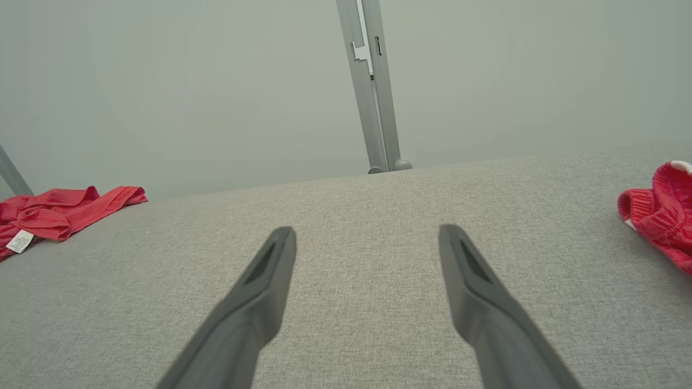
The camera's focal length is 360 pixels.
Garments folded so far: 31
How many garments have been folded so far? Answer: So far, 31 garments have been folded.
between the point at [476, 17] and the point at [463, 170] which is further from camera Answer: The point at [476, 17]
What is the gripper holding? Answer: Nothing.
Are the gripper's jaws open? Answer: Yes, the two jaws are spread apart.
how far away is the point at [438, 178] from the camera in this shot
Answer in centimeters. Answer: 42.9 centimeters
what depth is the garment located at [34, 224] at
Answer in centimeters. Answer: 50.8 centimeters
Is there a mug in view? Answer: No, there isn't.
